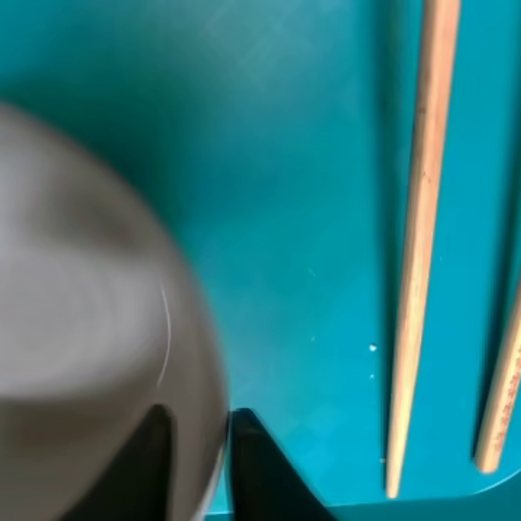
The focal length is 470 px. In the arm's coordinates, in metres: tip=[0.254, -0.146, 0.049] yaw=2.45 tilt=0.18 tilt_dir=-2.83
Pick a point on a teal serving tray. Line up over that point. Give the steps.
Teal serving tray: at (238, 99)
Spot straight below the gripper: (186, 342)
Error right in the picture: about 0.015 m
Error up in the picture: about 0.065 m
Picture right, in the arm's axes = (cos(yaw), sin(yaw)) = (cos(2.45), sin(2.45)) = (-0.770, 0.638)
Picture up, in the arm's axes = (-sin(yaw), cos(yaw)) = (-0.638, -0.770)
Move = error right * picture right + error up * picture up = 0.015 * (-0.770, 0.638) + 0.065 * (-0.638, -0.770) = (-0.053, -0.040) m
New position = tip + move = (0.254, -0.146) + (-0.053, -0.040) = (0.201, -0.186) m
Distance to move = sqrt((-0.053)^2 + (-0.040)^2) = 0.066 m
Already lined up (within 0.02 m)? 0.066 >= 0.02, so no
